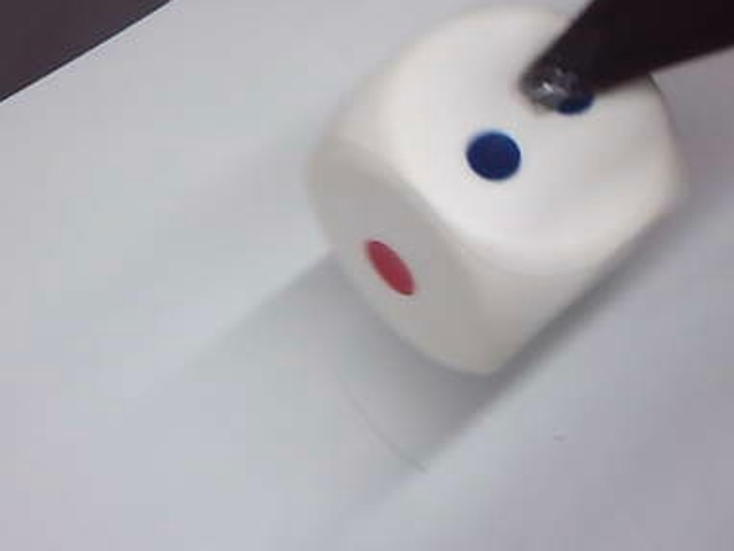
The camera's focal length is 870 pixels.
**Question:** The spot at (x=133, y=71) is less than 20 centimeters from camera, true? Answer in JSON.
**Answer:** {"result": false}

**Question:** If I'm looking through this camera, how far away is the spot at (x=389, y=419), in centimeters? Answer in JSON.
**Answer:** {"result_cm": 32.5}

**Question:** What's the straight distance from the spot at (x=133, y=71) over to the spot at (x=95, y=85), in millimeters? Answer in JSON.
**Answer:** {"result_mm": 18}

